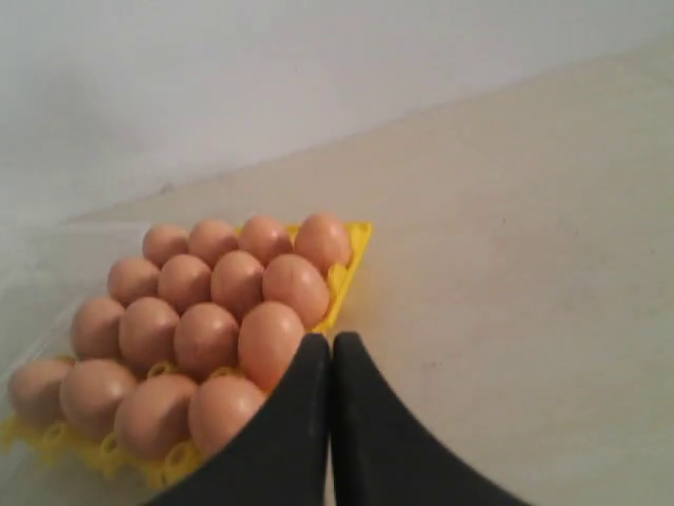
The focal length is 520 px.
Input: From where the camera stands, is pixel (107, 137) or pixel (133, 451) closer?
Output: pixel (133, 451)
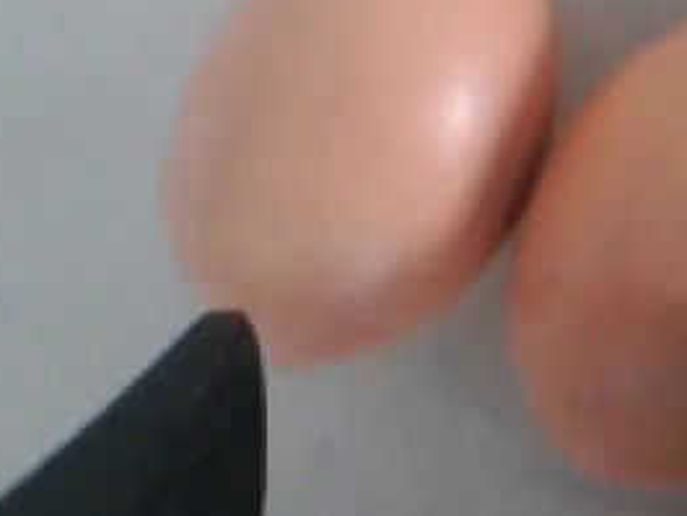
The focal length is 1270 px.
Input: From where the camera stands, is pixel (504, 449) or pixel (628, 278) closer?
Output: pixel (628, 278)
